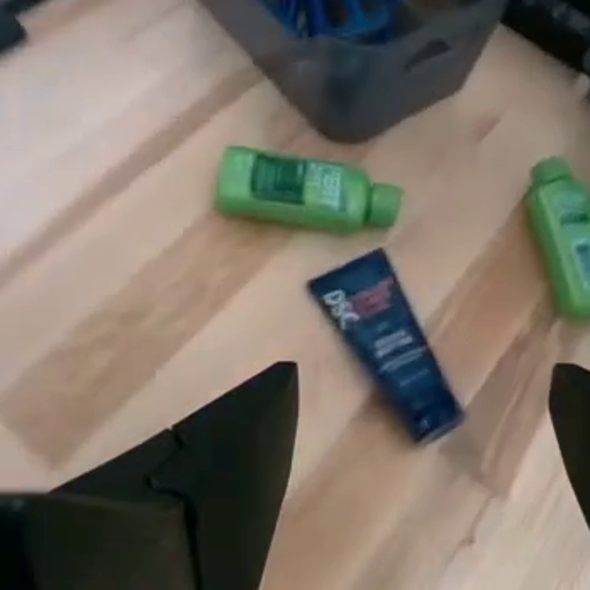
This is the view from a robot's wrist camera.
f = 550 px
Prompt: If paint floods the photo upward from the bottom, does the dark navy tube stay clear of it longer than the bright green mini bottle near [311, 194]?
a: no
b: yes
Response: a

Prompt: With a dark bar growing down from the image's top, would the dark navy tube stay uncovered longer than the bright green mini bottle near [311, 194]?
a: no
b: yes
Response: b

